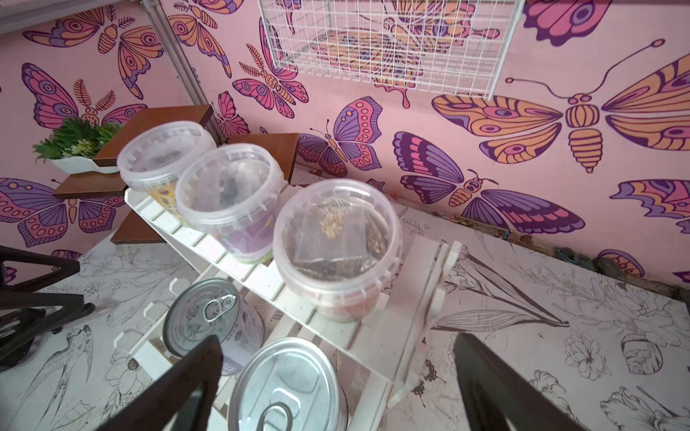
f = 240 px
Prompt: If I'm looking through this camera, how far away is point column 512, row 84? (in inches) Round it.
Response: 14

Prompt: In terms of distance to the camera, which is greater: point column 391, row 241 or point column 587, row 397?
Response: point column 587, row 397

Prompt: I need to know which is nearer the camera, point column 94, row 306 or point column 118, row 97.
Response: point column 94, row 306

